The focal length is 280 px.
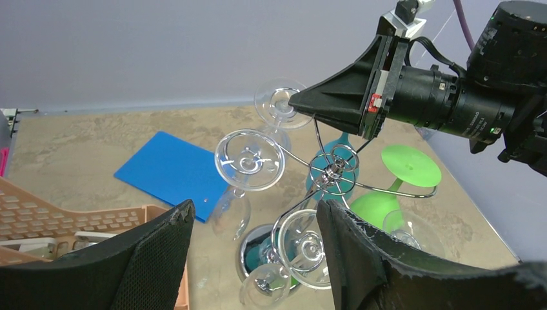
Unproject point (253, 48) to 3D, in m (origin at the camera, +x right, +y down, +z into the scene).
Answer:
(-0.063, -0.282, 0.714)

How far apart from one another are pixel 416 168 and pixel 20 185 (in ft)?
2.293

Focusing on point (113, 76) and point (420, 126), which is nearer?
point (420, 126)

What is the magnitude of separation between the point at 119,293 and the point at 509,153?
0.316 meters

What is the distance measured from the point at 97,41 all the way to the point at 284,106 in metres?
0.502

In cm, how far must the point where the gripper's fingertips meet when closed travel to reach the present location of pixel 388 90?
18.0

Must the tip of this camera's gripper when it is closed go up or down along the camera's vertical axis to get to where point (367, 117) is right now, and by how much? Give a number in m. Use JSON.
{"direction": "up", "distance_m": 0.064}

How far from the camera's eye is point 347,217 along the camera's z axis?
0.115 metres

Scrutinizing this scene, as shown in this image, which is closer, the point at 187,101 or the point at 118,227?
the point at 118,227

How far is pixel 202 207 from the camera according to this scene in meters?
0.580

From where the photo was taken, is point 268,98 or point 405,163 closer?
point 268,98

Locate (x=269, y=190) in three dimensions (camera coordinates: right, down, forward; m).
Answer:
(-0.020, 0.078, 0.665)

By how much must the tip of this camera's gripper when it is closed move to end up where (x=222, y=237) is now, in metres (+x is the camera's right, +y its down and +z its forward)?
(-0.104, 0.136, 0.412)

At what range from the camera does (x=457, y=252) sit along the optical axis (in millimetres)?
689

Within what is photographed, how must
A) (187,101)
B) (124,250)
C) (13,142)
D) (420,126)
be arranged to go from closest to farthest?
1. (124,250)
2. (420,126)
3. (13,142)
4. (187,101)

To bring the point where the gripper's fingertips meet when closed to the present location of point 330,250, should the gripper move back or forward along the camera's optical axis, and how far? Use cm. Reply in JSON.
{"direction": "back", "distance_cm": 1.9}

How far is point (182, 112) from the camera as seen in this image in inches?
29.43

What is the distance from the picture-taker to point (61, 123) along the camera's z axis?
637mm

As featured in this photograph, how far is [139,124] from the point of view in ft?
2.252

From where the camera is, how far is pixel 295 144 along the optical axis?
0.776 m

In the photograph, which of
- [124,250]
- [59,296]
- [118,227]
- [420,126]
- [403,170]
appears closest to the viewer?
[59,296]

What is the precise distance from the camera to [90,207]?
54.1cm

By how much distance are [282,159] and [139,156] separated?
0.475 m

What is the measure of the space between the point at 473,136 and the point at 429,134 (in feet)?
2.496

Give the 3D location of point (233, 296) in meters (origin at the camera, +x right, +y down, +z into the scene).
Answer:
(-0.081, 0.256, 0.510)

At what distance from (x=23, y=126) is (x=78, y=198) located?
0.235 m

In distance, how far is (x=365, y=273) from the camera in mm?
87
